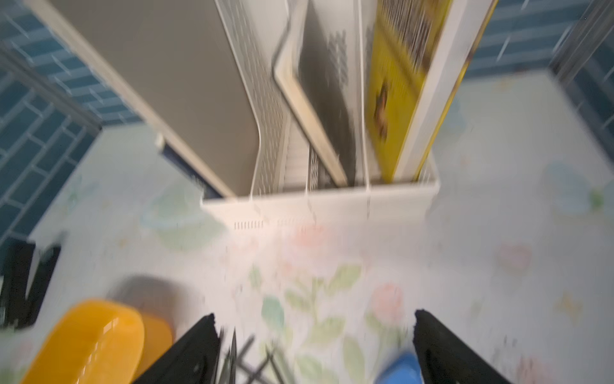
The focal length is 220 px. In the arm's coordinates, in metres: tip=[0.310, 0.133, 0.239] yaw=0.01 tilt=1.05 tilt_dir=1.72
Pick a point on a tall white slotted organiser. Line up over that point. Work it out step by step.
Tall white slotted organiser: at (288, 197)
Going straight down, the gripper lands at: (347, 337)
Offset right in the picture ≈ -0.059 m
Offset up in the picture ≈ 0.149 m
Picture right, in the arm's axes = (cos(yaw), sin(yaw)) = (cos(0.01), sin(0.01)) = (1.000, 0.010)
Picture up, in the arm's axes = (-sin(yaw), cos(yaw)) = (-0.010, 1.000)
Move = offset right * picture right + offset up * picture up = -0.059 * (1.000, 0.010) + 0.149 * (-0.010, 1.000) = (-0.060, 0.148) m
Target = tip + move = (0.310, 0.133) + (-0.060, 0.148) = (0.250, 0.281) m
Distance to move = sqrt((-0.060)^2 + 0.148^2) = 0.160 m
Already lined up (within 0.02 m)? 0.160 >= 0.02, so no
